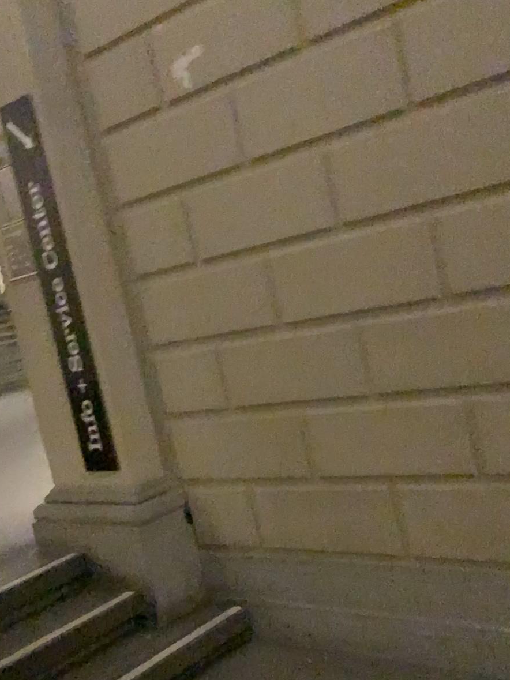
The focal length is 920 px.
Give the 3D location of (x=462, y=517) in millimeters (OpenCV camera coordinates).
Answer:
(647, 556, 2870)

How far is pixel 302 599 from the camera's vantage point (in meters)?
3.38

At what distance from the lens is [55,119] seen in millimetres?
3547

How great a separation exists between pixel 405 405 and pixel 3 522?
102 inches

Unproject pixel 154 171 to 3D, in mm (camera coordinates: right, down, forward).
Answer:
(-371, -621, 3426)

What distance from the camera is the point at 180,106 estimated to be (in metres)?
3.28

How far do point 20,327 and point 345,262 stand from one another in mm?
1578

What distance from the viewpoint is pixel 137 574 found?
11.9ft

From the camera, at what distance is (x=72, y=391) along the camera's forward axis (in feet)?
12.4

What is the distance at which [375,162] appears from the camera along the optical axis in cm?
281

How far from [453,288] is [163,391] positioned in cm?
136

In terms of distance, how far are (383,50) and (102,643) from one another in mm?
2289

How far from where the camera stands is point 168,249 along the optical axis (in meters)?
3.47

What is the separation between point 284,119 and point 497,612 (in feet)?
5.57

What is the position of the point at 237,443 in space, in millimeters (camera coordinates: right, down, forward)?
(-67, 390, 3430)

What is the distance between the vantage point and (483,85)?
8.33 ft

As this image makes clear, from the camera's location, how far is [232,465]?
347 centimetres

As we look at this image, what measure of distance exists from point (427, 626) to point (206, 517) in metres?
0.99
